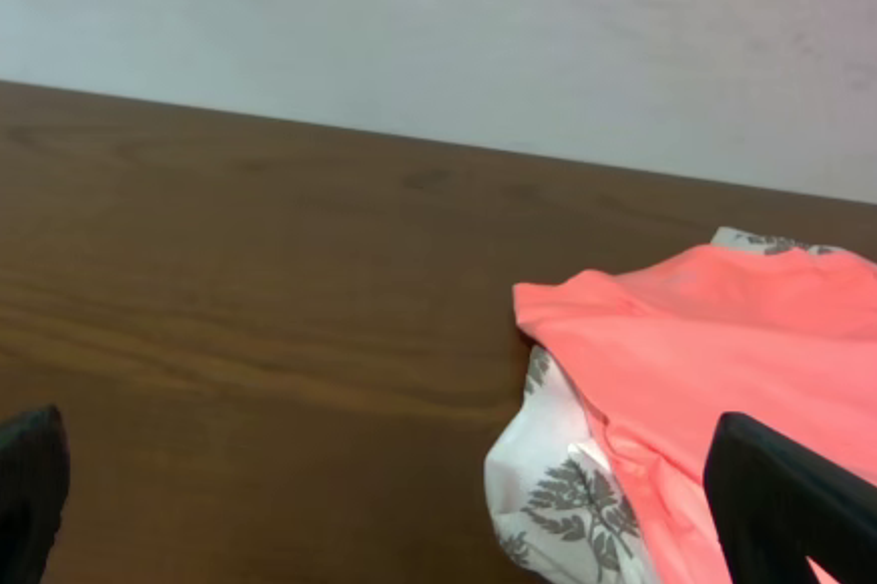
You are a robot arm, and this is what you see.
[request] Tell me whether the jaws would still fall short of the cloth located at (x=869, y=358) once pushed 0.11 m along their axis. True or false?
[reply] True
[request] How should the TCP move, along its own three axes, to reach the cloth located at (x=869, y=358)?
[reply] Right 0.25 m, down 0.13 m, forward 0.21 m
